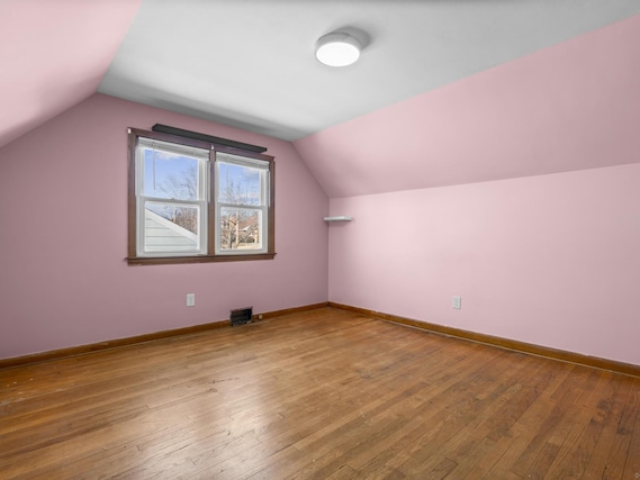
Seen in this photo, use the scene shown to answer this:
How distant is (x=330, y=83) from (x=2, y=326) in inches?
128

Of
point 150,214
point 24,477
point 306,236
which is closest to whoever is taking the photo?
point 24,477

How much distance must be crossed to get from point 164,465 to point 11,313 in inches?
84.9

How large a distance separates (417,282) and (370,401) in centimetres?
208

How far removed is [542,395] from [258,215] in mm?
3419

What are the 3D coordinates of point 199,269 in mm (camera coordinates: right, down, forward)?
(-1322, 325, 3714)

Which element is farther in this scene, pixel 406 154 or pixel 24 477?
pixel 406 154

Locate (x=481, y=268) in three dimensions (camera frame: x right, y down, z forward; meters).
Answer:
(1.69, 0.29, 3.35)

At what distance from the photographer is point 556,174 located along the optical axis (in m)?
2.84

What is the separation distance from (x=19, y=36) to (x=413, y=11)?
1.87 metres

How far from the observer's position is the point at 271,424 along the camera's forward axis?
186 centimetres

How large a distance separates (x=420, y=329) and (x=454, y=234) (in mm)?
1175

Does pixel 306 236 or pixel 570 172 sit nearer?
pixel 570 172

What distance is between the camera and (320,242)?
16.1ft

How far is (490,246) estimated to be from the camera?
327 centimetres

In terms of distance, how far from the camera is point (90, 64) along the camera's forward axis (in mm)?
2283

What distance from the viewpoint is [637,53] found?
192cm

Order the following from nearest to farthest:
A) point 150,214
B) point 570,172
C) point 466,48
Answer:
point 466,48, point 570,172, point 150,214

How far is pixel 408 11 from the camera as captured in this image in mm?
1829

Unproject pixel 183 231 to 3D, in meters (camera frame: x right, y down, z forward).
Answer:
(-1.47, -0.10, 3.67)

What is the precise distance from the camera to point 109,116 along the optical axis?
10.3 feet

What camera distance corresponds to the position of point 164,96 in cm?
311

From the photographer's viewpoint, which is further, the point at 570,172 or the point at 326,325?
the point at 326,325
